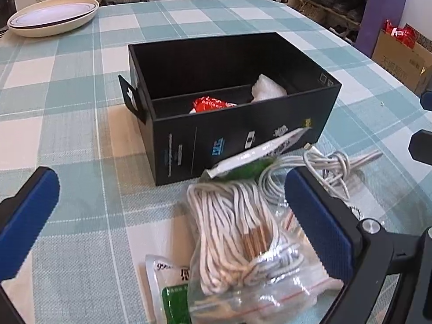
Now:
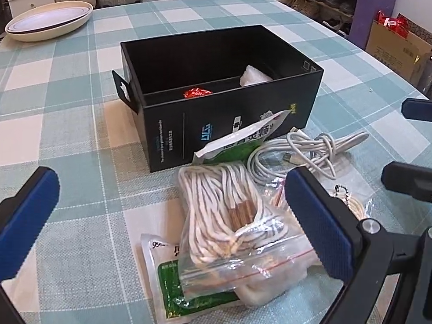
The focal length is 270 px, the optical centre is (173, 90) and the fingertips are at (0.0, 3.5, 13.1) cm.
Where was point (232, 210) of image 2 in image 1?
[245, 236]
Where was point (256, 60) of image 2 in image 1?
[269, 68]
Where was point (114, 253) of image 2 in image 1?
[116, 273]
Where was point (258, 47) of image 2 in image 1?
[272, 55]
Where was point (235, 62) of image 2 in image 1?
[247, 70]
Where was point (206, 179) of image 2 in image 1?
[217, 199]
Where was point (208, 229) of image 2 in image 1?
[221, 257]
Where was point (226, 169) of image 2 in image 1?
[237, 187]
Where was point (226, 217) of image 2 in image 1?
[239, 243]
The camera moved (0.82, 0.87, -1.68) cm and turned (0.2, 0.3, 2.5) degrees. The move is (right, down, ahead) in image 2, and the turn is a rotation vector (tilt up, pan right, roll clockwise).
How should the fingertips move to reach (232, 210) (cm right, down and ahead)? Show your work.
Match in image 1: (245, 236)
Lens distortion: too large to triangulate
Depth ≈ 15.2 cm
Right of the camera ≈ 3.7 cm
Down from the camera ≈ 7.4 cm
From the fingertips = (right, down, depth) − fingertips = (3.7, 7.4, 15.2) − (0.0, 3.5, 13.1) = (3.7, 3.9, 2.1) cm
Between the fingers? no
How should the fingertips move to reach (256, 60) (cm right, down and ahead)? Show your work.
Match in image 1: (269, 68)
Lens distortion: too large to triangulate
Depth ≈ 33.7 cm
Right of the camera ≈ 10.7 cm
Down from the camera ≈ -3.9 cm
From the fingertips = (right, down, depth) − fingertips = (10.7, -3.9, 33.7) − (0.0, 3.5, 13.1) = (10.7, -7.4, 20.6) cm
Between the fingers? no
